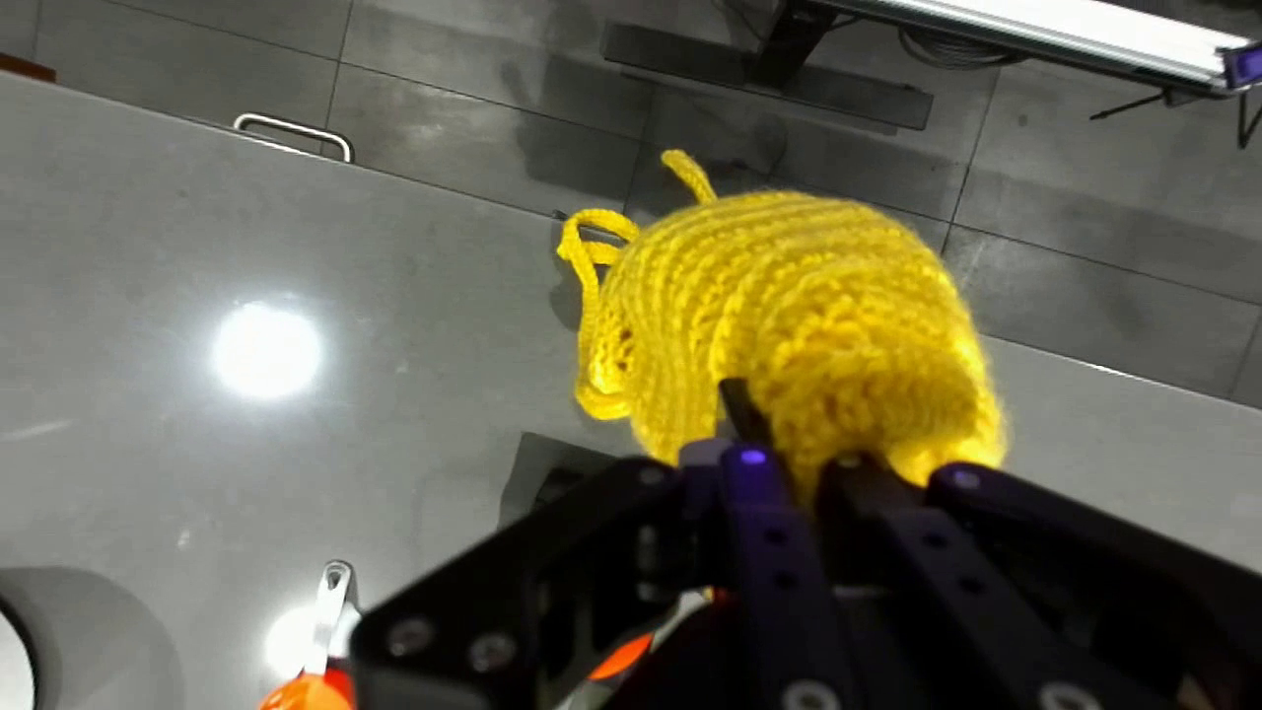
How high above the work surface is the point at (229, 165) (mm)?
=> 0 millimeters
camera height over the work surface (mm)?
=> 497 millimeters
